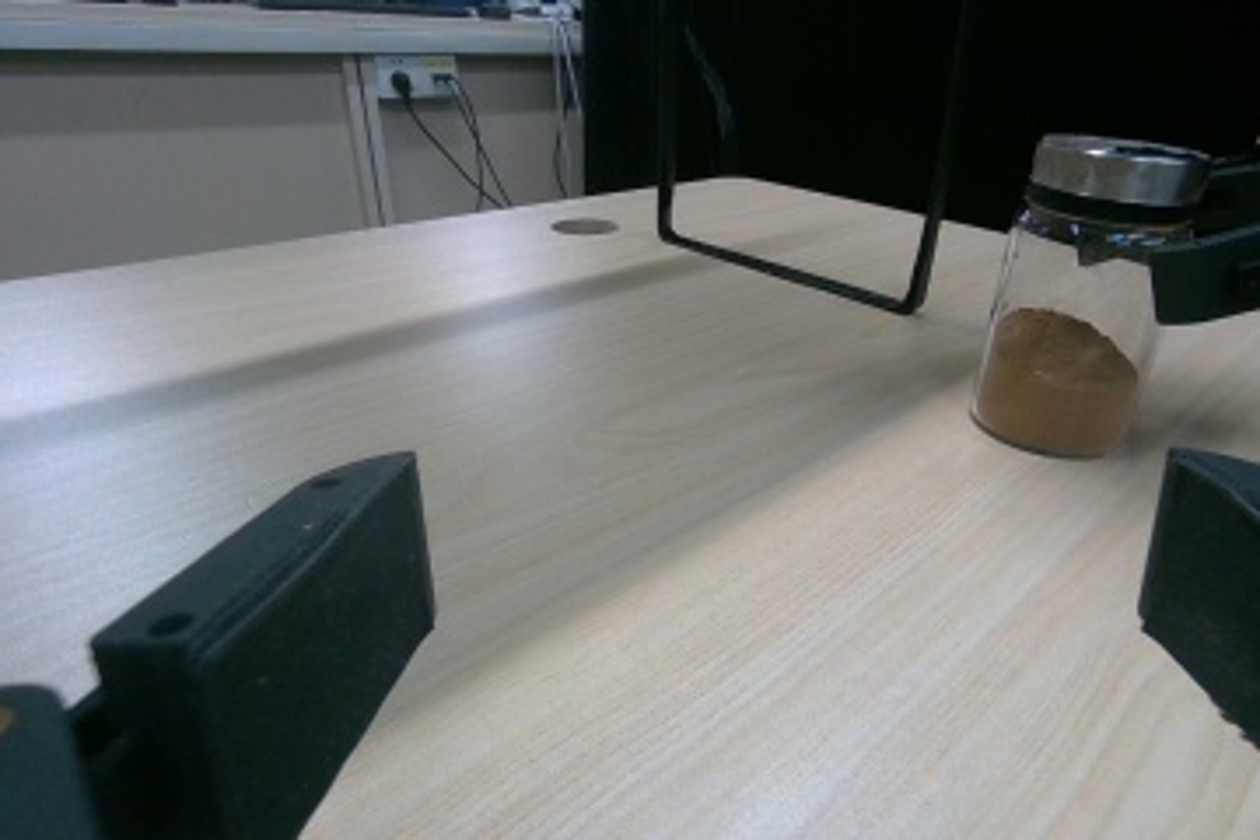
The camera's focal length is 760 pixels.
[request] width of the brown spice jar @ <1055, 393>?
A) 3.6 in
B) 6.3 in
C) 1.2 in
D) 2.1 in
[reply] D) 2.1 in
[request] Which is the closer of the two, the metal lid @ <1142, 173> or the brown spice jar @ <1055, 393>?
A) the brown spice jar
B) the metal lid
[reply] B) the metal lid
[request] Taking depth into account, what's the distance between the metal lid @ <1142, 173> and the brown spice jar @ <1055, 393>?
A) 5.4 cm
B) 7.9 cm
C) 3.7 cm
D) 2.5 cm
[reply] B) 7.9 cm
